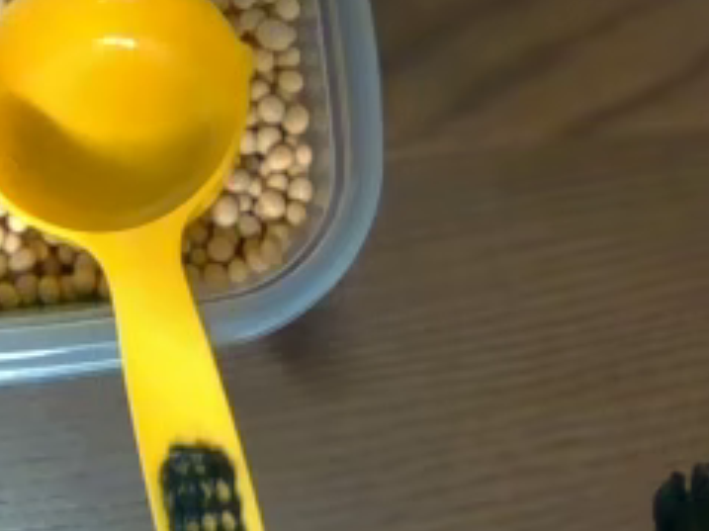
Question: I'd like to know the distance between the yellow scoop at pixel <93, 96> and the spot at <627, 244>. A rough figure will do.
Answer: 17 cm

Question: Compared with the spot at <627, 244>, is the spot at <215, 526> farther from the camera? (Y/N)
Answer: N

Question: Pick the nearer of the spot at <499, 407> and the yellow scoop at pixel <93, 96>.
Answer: the yellow scoop at pixel <93, 96>

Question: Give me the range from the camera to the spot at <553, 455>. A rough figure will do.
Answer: 30 cm

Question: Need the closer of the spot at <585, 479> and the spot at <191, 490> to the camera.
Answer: the spot at <191, 490>

